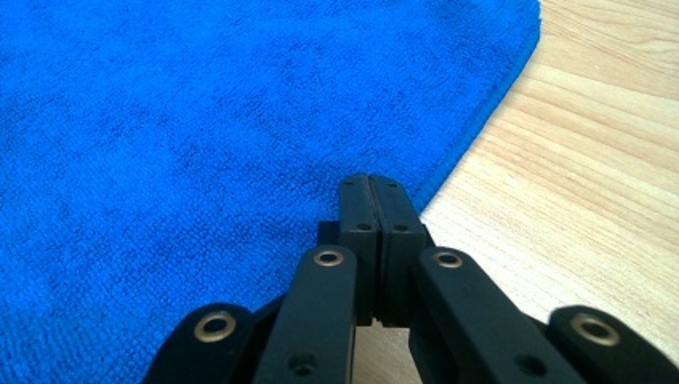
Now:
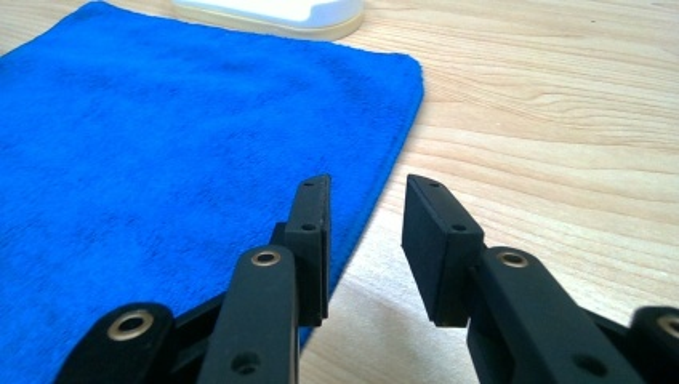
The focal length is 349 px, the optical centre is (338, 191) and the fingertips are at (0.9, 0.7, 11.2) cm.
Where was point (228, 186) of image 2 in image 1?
[284, 105]
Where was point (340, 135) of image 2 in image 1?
[425, 69]
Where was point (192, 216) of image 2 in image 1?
[236, 130]
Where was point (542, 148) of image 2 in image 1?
[647, 102]
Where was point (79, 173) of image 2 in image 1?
[111, 52]
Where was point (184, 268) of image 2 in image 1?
[220, 188]
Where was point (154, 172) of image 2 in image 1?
[198, 68]
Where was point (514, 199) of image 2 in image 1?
[610, 156]
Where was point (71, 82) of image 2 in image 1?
out of view
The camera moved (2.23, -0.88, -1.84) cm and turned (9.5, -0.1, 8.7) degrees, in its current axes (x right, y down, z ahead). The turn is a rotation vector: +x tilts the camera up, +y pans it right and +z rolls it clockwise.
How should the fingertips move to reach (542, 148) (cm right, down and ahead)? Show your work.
Match in image 1: (647, 102)
Lens distortion: small
With the camera's turn undone = (647, 102) rotated by (-9.5, 0.1, -8.7) degrees = (624, 118)
Shift in x = 624 - 542 = 82 px
Pixels from centre = 624 - 338 = 286 px
Depth = (focal length × move right - pixels from centre × move ahead) / shift = (349 × 2.23 - 286 × (-1.84)) / 82 = (778.27 - (-526.24)) / 82 = 1304.51 / 82 = 15.9 cm
Right of the camera = (x - centre x) × depth / focal length = (542 - 338) × 15.9 / 349 = 9.3 cm
Down from the camera = (y - centre y) × depth / focal length = (148 - 191) × 15.9 / 349 = -2.0 cm
Offset = (right, down, depth) - fingertips = (9.3, -2.0, 15.9) - (0.9, 0.7, 11.2) = (8.4, -2.7, 4.7) cm
Between the fingers? no
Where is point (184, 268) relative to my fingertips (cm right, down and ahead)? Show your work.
Match in image 1: (220, 188)
Lens distortion: small
With the camera's turn undone = (220, 188) rotated by (-9.5, 0.1, -8.7) degrees = (224, 264)
Shift in x = 224 - 184 = 40 px
Pixels from centre = 224 - 338 = -114 px
Depth = (focal length × move right - pixels from centre × move ahead) / shift = (349 × 2.23 - (-114) × (-1.84)) / 40 = (778.27 - 209.76) / 40 = 568.51 / 40 = 14.2 cm
Right of the camera = (x - centre x) × depth / focal length = (184 - 338) × 14.2 / 349 = -6.3 cm
Down from the camera = (y - centre y) × depth / focal length = (268 - 191) × 14.2 / 349 = 3.1 cm
Offset = (right, down, depth) - fingertips = (-6.3, 3.1, 14.2) - (0.9, 0.7, 11.2) = (-7.2, 2.4, 3.0) cm
Between the fingers? no
